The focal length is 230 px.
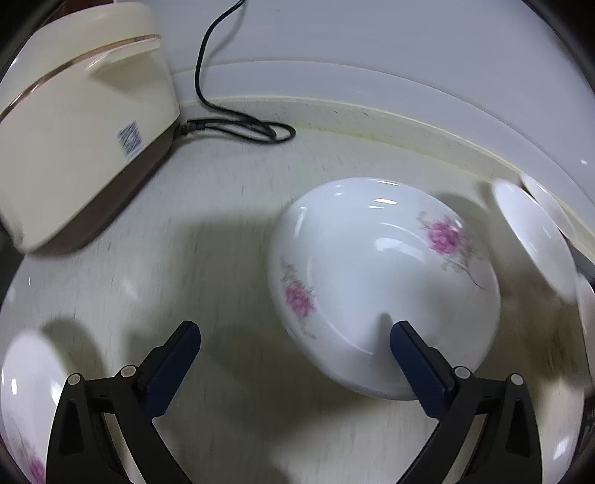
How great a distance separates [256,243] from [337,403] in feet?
0.347

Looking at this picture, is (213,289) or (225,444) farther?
(213,289)

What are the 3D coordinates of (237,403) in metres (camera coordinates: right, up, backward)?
(-0.027, -0.070, -0.091)

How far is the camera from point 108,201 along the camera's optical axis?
16.3 cm

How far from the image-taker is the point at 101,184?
14.4cm

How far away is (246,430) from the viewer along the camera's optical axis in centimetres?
8.3

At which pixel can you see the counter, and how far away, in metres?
[208,231], 0.153 metres

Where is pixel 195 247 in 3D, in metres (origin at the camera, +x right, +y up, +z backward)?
(-0.065, 0.006, -0.145)

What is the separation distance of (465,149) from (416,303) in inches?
9.59

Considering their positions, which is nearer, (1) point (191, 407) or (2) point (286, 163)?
(1) point (191, 407)

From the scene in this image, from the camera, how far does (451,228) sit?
0.137 metres

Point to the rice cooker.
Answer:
(77, 130)

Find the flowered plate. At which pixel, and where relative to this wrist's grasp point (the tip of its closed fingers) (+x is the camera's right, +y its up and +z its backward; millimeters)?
(383, 282), offset (54, 19, 2)

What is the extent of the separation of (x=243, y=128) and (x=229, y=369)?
0.261 meters

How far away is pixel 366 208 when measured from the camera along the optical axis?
0.143 meters

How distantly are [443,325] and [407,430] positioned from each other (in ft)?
0.214

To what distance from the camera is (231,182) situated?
186 mm

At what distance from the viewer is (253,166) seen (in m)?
0.199

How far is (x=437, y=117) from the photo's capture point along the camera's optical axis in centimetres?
20.3

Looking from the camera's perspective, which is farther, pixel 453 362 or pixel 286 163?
pixel 286 163
